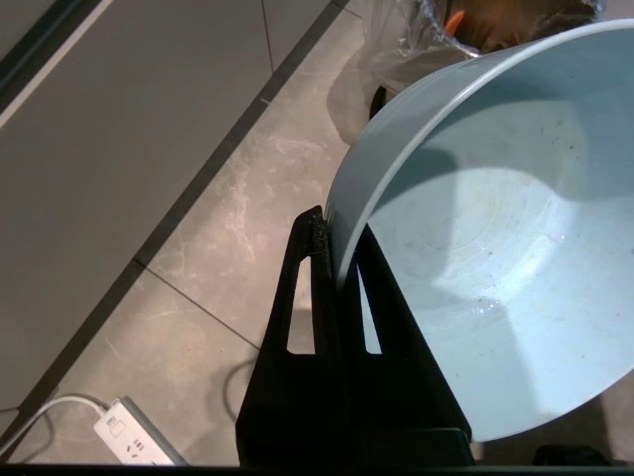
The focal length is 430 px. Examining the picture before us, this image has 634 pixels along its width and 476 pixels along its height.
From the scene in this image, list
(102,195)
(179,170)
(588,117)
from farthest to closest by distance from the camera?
(179,170) > (102,195) > (588,117)

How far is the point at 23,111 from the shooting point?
0.307 m

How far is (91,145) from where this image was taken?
392 millimetres

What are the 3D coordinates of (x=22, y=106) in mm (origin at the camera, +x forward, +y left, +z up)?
(304, 217, 96)

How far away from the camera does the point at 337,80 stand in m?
0.776

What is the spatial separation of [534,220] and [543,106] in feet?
0.171

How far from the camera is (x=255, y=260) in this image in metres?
0.698

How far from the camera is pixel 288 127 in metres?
0.752

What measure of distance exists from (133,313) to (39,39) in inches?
18.41

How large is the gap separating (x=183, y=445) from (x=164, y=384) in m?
0.095

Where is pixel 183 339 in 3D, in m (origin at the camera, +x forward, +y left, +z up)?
(0.665, 0.211, -0.161)

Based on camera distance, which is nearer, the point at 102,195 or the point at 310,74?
the point at 102,195

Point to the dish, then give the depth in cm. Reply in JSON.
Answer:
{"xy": [529, 238], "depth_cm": 20.3}

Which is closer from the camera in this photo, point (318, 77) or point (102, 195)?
point (102, 195)

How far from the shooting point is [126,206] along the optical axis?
0.498 metres

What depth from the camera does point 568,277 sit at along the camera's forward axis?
0.651ft

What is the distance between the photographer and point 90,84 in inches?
13.83

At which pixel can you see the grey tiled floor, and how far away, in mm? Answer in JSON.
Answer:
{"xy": [212, 265], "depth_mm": 694}

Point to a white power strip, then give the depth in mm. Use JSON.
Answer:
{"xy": [133, 439], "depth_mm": 593}

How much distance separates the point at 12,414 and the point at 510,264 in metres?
0.612
